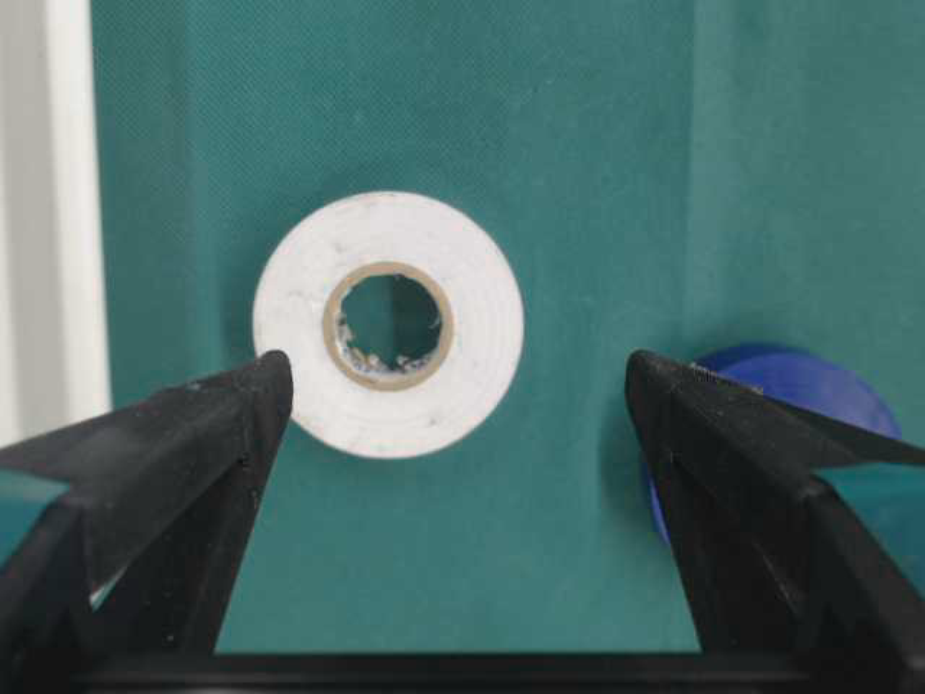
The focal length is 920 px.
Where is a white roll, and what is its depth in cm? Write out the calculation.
Position in the image: (370, 411)
Opposite edges: (327, 205), (454, 440)
Size in pixels = sqrt((454 - 327)**2 + (440 - 205)**2) = 267 px
Actual size ~ 7.6 cm
Depth = focal length * actual size / size in pixels = 920 * 7.6 / 267 = 26.2 cm
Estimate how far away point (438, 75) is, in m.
0.268
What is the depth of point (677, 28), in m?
0.266
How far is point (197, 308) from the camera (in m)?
0.277
